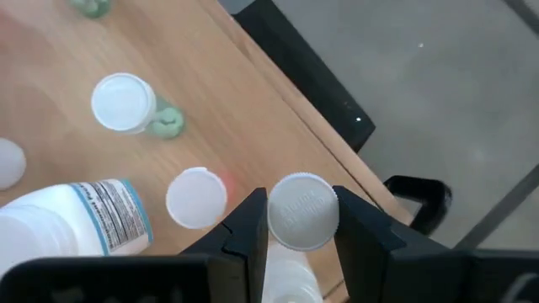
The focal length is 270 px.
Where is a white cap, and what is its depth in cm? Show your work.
Pixel: (197, 189)
Edge pixels: (175, 220), (218, 177)
Span in the image = √((218 - 175)² + (220 - 177)²) = 61 px
Physical span ≈ 2.7 cm
Depth = focal length × physical span / span in the image = 270 × 2.7 / 61 = 12.0 cm
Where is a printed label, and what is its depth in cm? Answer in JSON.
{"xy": [109, 197], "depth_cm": 14.5}
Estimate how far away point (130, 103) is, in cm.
12.0
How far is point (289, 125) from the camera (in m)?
0.184
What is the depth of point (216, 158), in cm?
18.0
